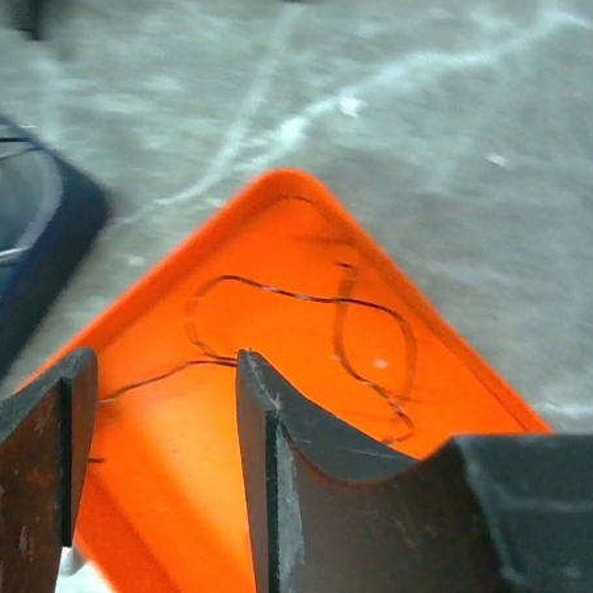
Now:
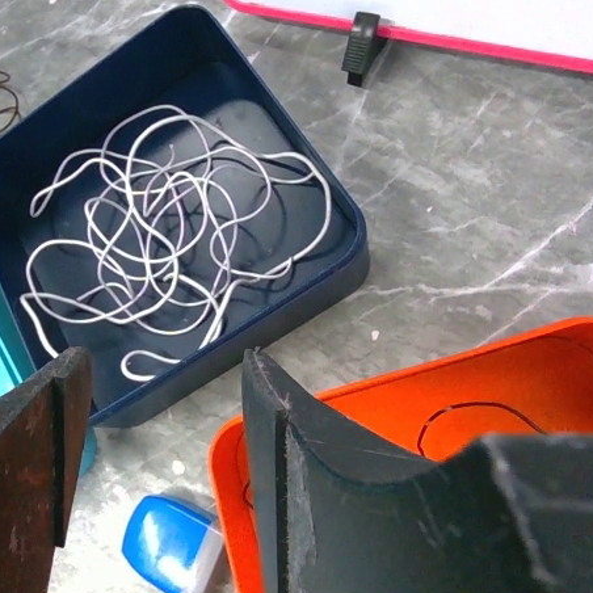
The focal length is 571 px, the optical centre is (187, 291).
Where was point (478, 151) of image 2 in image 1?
[162, 62]
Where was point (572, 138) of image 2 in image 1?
[231, 21]
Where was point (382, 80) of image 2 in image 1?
[61, 27]
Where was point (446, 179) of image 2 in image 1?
[146, 96]
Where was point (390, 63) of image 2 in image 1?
[62, 8]
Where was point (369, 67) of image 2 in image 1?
[39, 19]
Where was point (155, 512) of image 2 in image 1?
hidden
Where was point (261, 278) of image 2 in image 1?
[16, 252]
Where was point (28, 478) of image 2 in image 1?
on the gripper
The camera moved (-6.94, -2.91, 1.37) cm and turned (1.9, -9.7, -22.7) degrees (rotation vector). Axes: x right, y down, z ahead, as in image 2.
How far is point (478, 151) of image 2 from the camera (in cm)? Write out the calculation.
Same point in image 1: (162, 62)
Lens distortion: small
With the camera's turn undone = (162, 62) rotated by (-1.9, 9.7, 22.7) degrees = (344, 106)
Parallax in x = 344 - 478 = -134 px
Pixels from centre = 344 - 187 = 157 px
Depth = (focal length × move right - pixels from centre × move ahead) / parallax = (571 × (-6.94) - 157 × 1.37) / (-134) = (-3962.74 - 215.09) / (-134) = -4177.83 / (-134) = 31.2 cm
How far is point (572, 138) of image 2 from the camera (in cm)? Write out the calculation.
Same point in image 1: (231, 21)
Lens distortion: small
With the camera's turn undone = (231, 21) rotated by (-1.9, 9.7, 22.7) degrees = (428, 90)
Parallax in x = 428 - 572 = -144 px
Pixels from centre = 428 - 187 = 241 px
Depth = (focal length × move right - pixels from centre × move ahead) / parallax = (571 × (-6.94) - 241 × 1.37) / (-144) = (-3962.74 - 330.17) / (-144) = -4292.91 / (-144) = 29.8 cm
